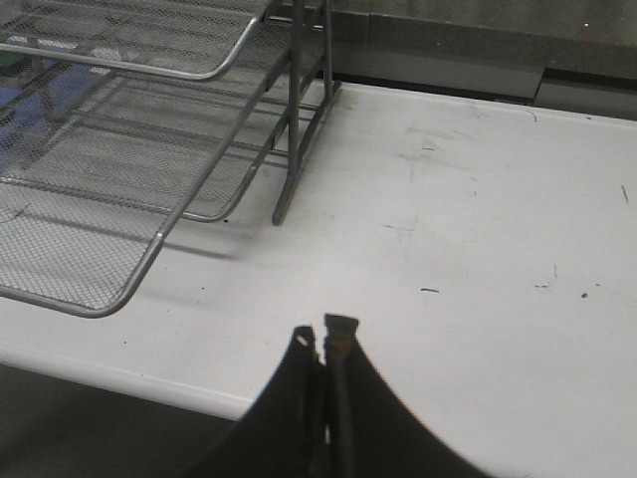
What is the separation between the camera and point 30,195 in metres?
0.482

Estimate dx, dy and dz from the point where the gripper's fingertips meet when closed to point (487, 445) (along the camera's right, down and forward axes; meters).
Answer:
(0.109, 0.111, 0.208)

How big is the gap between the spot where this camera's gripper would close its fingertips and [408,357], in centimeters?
27.0

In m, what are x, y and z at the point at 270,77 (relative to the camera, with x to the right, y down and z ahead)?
(-0.037, -0.124, 0.405)

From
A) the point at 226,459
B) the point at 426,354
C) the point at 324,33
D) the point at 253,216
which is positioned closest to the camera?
the point at 226,459

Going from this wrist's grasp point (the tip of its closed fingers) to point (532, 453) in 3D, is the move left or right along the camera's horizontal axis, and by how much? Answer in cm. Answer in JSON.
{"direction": "right", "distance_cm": 13.8}

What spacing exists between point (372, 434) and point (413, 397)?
29.7 cm

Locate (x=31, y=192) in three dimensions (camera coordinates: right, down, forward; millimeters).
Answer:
(-279, -34, 486)

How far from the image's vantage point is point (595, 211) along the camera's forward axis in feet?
1.634

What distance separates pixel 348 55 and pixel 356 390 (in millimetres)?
626

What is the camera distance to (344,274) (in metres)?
0.427

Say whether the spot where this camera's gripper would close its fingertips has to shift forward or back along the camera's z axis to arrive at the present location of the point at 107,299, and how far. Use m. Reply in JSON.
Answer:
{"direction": "forward", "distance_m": 0.171}

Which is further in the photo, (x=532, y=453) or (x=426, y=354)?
(x=426, y=354)

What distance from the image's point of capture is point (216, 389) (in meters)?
0.346

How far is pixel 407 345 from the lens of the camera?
1.238 feet

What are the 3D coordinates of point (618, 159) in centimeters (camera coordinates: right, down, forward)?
(34.6, -7.7, 56.5)

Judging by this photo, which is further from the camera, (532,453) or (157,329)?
(157,329)

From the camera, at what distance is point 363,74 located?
0.667 m

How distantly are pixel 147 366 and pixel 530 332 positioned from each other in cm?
29.3

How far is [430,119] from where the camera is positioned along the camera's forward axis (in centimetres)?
61.4

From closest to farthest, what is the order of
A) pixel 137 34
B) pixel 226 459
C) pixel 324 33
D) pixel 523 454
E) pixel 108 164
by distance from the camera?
pixel 226 459 < pixel 523 454 < pixel 137 34 < pixel 108 164 < pixel 324 33

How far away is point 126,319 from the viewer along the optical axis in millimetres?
386

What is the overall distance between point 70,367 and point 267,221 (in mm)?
205

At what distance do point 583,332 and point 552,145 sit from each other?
26.9 cm

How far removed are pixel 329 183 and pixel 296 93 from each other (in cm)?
10.7

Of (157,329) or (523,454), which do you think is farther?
(157,329)

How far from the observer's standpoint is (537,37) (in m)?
0.577
